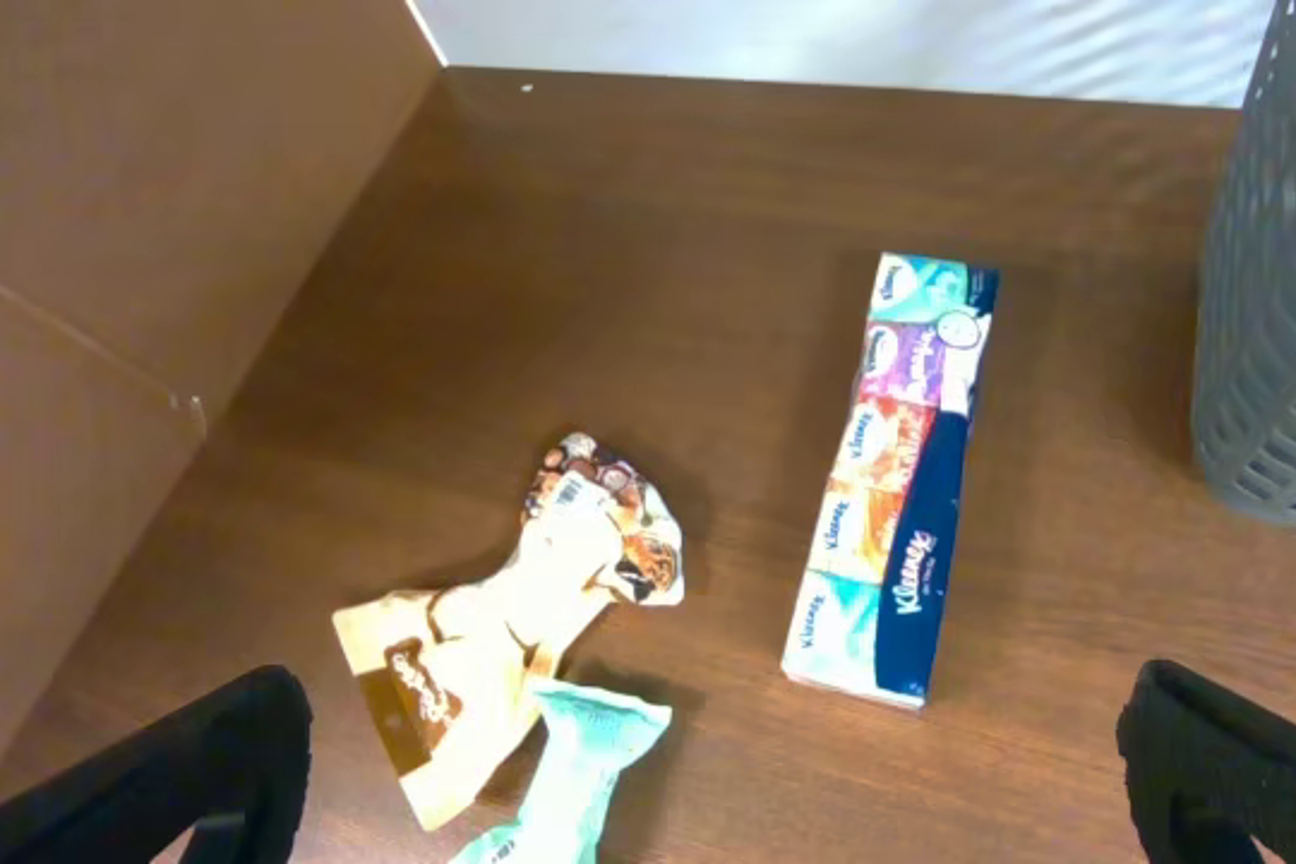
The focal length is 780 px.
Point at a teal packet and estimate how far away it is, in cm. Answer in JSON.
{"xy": [579, 766], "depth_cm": 42.0}
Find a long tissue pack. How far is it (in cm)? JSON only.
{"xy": [901, 490], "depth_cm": 42.6}
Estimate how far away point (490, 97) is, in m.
0.745
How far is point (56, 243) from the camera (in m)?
0.496
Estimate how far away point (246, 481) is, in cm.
58.6
